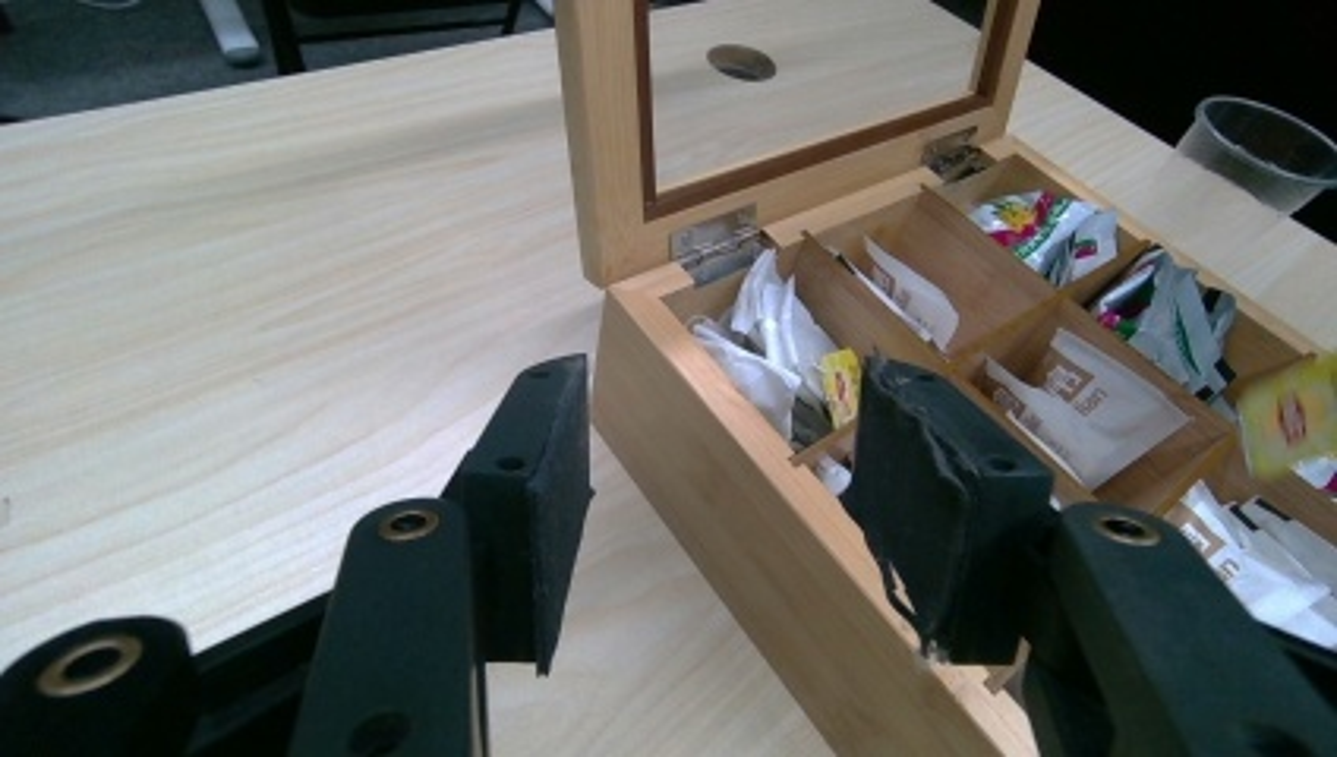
The camera is separated from the wooden tea box at (793, 115) by 438 mm.
A grasp on the hinge at (717, 244) requires a jaw opening of about 19 mm.
The hinge at (717, 244) sits 238 mm from the camera.
